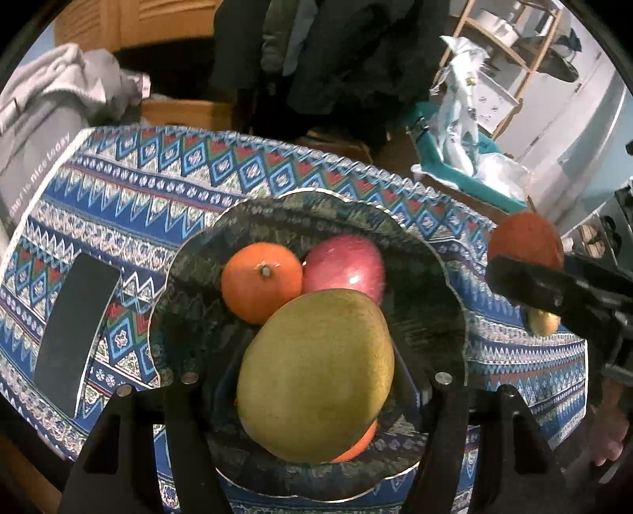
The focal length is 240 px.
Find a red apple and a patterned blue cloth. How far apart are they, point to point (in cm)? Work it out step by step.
Red apple: at (343, 261), depth ≈ 16.9 cm
Patterned blue cloth: at (135, 189), depth ≈ 20.9 cm
Gap in the image plane ≈ 23.9 cm
Depth gap = 20.9 - 16.9 = 4.0 cm
Distance = √(gap in the image plane² + depth gap²) = √(23.9² + 4.0²) = 24.2 cm
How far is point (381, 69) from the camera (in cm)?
38.5
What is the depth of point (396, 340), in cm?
9.5
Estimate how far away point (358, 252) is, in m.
0.17
